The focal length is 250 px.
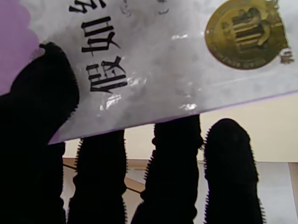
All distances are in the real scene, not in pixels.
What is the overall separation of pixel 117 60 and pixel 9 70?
0.05 m

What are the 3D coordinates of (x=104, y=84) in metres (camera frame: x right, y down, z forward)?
(-0.018, -0.011, 0.098)

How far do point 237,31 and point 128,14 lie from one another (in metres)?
0.04

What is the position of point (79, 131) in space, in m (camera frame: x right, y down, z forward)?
(-0.030, 0.008, 0.103)

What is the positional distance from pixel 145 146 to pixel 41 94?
0.992 feet

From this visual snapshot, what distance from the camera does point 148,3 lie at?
0.09 meters

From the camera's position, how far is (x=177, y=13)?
0.304 ft

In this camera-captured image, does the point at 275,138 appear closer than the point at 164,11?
No

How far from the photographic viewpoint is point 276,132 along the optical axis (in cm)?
36.0

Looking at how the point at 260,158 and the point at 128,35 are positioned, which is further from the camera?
the point at 260,158

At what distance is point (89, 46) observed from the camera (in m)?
0.09

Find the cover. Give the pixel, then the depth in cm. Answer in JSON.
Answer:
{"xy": [171, 25], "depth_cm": 9.4}

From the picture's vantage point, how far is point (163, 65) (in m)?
0.10

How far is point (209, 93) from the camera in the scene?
10.0 cm

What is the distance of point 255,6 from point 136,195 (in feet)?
1.41

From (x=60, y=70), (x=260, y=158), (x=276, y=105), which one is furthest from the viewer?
(x=260, y=158)

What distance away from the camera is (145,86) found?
0.325 ft

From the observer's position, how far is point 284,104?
0.948 ft
